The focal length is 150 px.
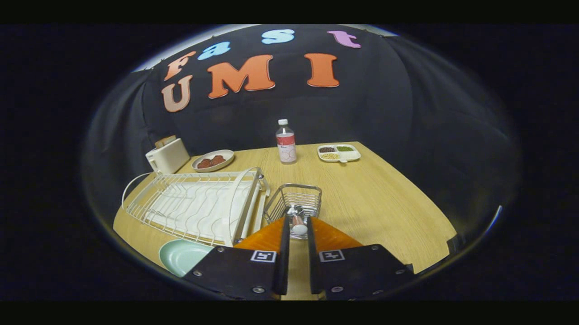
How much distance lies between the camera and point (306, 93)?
584 mm

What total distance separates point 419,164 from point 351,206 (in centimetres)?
91.1

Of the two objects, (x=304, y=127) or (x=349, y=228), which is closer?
(x=349, y=228)

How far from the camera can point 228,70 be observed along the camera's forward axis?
1.609ft

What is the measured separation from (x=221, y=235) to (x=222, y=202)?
0.109 metres

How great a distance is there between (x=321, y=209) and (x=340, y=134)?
52.3cm

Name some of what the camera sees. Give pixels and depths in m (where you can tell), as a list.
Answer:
- divided snack tray [339, 152]: 0.524 m
- water bottle [286, 142]
- white toaster [167, 155]: 0.452 m
- wooden table [375, 199]: 0.302 m
- wire basket [294, 199]
- pale green plate [181, 255]

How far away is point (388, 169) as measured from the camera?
42.2 centimetres

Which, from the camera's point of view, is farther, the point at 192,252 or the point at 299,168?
the point at 299,168

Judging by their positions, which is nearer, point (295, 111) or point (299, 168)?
point (299, 168)

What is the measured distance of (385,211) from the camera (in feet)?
0.862

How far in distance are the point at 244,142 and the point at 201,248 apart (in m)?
0.593

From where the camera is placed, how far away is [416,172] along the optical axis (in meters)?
0.789

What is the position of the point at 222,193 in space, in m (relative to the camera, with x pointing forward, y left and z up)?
(0.361, 0.192, -0.077)

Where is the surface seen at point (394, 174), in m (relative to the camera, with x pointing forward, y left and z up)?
(0.390, -0.315, -0.020)

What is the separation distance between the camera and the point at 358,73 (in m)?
0.528

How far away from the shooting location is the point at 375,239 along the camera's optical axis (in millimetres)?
204

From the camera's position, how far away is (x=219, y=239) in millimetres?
231
